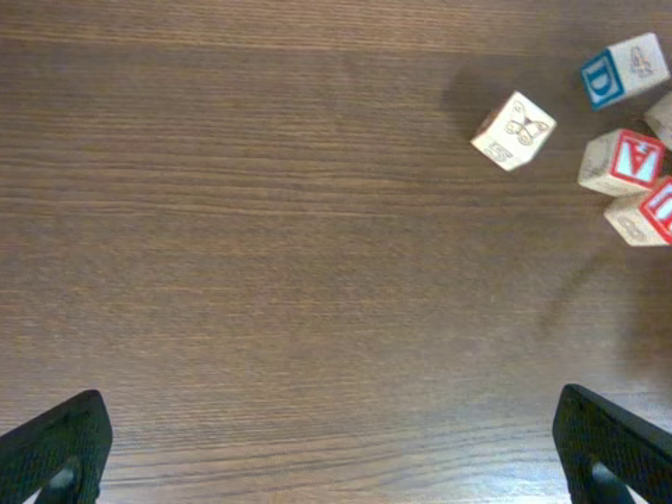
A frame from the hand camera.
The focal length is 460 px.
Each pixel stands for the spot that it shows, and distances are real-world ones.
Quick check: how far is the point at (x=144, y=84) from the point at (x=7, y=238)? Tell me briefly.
Best guess: 0.123 metres.
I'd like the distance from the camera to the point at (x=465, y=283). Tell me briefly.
It's 0.288 metres away.
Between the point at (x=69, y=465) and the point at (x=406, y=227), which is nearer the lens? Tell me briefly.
The point at (x=69, y=465), by the look of it.
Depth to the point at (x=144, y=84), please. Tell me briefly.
Around 0.276 metres.
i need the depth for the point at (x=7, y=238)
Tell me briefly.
Somewhere near 0.267 metres.
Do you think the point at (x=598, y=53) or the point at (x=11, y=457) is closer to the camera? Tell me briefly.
the point at (x=11, y=457)
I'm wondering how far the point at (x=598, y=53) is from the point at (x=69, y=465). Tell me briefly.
The distance is about 0.355 metres.
